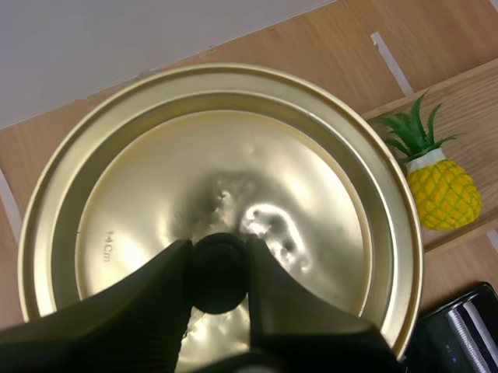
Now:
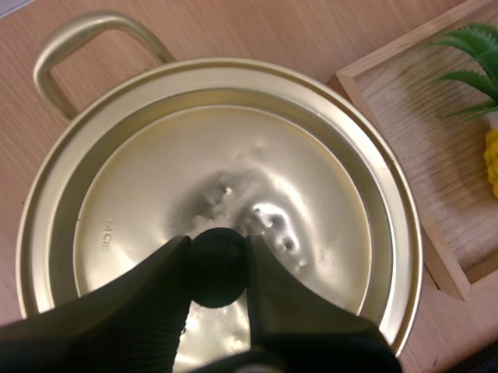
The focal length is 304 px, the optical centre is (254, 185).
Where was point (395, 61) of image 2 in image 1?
hidden
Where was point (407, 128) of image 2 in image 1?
hidden
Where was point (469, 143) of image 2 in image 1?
hidden
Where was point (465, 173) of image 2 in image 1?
hidden
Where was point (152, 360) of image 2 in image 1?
on the gripper
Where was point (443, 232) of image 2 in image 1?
hidden
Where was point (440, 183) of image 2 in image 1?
hidden
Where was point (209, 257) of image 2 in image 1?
moved
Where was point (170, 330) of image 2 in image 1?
on the gripper
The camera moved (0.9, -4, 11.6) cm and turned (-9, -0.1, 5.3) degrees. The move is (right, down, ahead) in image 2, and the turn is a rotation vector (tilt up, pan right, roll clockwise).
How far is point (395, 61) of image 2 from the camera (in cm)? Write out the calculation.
Match in image 1: hidden, so can't triangulate
Depth ≈ 20.1 cm
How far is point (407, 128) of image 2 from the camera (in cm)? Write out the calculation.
Match in image 1: hidden, so can't triangulate
Depth ≈ 20.0 cm
